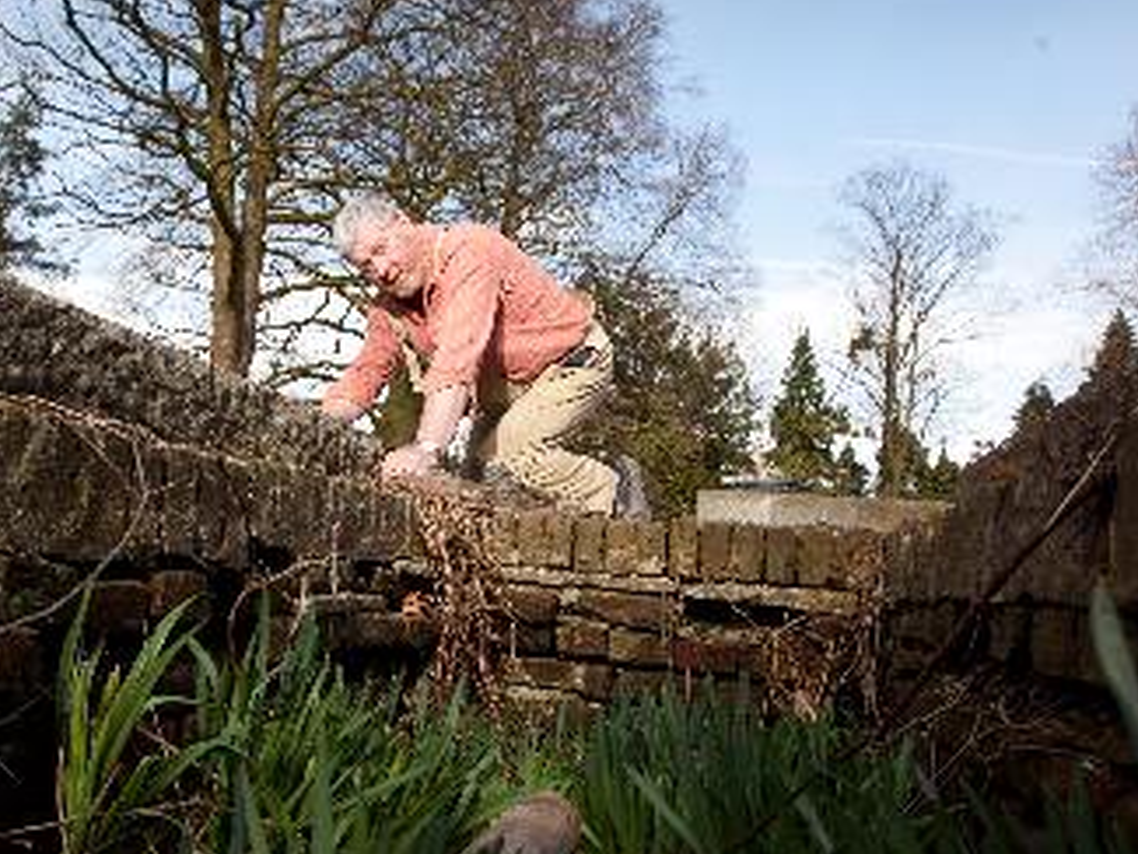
the pink jacket located at 470,320 span (meters) = 0.67
